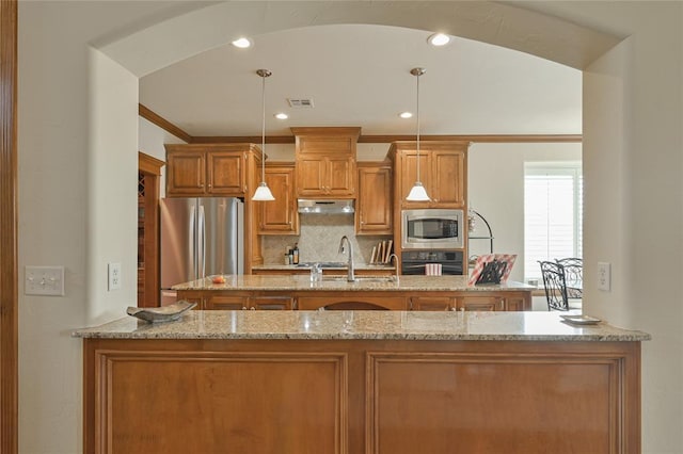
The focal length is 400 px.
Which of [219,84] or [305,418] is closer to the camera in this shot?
[305,418]

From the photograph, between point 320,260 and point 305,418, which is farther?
point 320,260

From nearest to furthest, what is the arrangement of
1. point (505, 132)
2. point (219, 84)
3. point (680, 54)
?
point (680, 54) < point (219, 84) < point (505, 132)

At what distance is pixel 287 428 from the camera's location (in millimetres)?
1443

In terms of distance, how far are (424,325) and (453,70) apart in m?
2.55

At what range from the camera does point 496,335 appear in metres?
1.40

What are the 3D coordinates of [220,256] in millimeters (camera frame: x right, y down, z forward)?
(-1396, 338, 4605)

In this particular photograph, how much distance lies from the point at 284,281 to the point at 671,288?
2.53 meters

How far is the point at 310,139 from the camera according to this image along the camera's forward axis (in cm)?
505

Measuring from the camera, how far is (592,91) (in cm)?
160

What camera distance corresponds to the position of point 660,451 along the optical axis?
1397mm

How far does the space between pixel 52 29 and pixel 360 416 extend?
5.94 ft

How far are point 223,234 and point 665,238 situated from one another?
409 centimetres

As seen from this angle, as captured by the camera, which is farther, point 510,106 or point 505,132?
point 505,132

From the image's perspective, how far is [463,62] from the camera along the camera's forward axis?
10.4 ft

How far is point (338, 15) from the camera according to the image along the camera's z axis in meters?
1.60

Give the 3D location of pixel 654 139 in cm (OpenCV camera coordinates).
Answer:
(109, -31, 139)

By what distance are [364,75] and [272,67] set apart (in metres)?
0.77

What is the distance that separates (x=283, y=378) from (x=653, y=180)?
148cm

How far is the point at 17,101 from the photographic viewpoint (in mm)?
1479

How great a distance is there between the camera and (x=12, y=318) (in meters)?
1.46

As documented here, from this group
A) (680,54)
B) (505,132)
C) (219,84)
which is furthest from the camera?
(505,132)

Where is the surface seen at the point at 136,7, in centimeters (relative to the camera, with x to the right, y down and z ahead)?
(-76, -81, 147)
